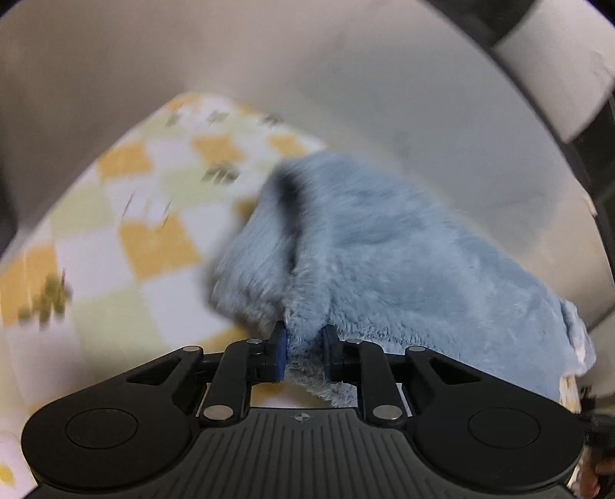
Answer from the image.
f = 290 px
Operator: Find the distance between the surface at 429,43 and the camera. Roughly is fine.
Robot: Roughly 28cm from the viewpoint.
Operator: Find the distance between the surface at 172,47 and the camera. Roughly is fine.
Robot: Roughly 30cm from the viewpoint.
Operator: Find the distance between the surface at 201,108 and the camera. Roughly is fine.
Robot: Roughly 33cm from the viewpoint.
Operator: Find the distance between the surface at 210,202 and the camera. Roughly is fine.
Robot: Roughly 24cm from the viewpoint.
